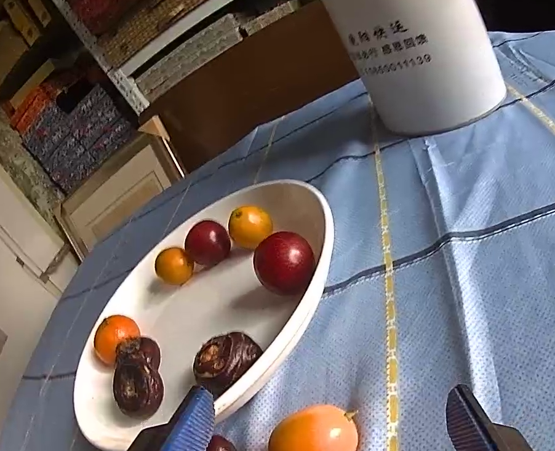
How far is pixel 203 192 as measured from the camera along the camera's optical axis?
548 mm

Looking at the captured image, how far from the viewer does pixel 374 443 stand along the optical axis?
143 mm

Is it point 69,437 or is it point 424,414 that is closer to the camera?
point 424,414

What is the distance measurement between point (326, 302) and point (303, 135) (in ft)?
1.017

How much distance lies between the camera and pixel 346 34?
31.9cm

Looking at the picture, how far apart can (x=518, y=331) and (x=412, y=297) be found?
0.065 meters

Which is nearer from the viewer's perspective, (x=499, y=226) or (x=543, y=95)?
(x=499, y=226)

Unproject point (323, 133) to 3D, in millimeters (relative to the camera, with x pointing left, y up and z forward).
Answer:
(-54, 115, 457)

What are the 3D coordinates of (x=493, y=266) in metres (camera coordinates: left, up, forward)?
(-0.116, -0.019, 0.181)

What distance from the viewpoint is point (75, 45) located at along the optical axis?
1317 millimetres

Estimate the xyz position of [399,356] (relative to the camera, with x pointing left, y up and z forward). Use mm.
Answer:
(-60, -65, 173)

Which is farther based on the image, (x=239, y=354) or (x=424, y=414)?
(x=239, y=354)

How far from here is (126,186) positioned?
1299mm

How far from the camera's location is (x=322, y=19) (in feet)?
3.245

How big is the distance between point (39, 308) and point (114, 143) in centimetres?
70.1

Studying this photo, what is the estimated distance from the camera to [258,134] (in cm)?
60.8

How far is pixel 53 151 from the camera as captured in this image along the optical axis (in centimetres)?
141.5

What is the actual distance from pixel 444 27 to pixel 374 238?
0.632ft

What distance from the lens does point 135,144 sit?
4.039 ft

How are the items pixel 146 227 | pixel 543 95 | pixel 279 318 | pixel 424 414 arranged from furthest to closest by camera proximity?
pixel 146 227
pixel 543 95
pixel 279 318
pixel 424 414

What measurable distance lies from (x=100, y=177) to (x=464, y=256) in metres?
1.388

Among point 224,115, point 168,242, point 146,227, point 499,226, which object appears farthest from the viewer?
point 224,115

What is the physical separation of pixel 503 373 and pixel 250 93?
44.29 inches
